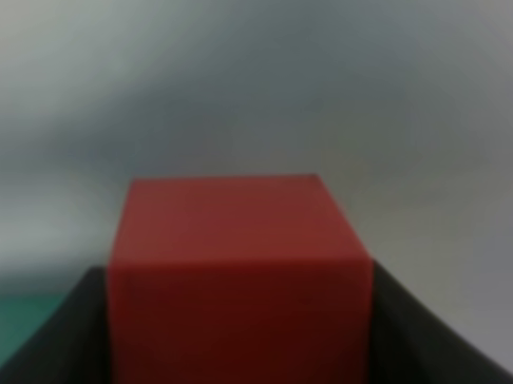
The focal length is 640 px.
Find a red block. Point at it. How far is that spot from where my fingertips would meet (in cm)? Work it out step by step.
Where the fingertips would meet: at (218, 292), depth ~ 12.0 cm
Red block: at (241, 274), depth ~ 9.9 cm
Forward = object depth - fingertip depth = 9.9 - 12.0 = -2.1 cm
Right of the fingertips ~ 0.3 cm
Down from the fingertips ~ -0.8 cm
Total distance = sqrt(forward**2 + right**2 + down**2) = sqrt((-2.1)**2 + 0.3**2 + (-0.8)**2) = 2.3 cm
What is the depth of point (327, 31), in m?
0.15
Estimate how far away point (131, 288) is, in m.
0.10
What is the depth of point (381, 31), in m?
0.15
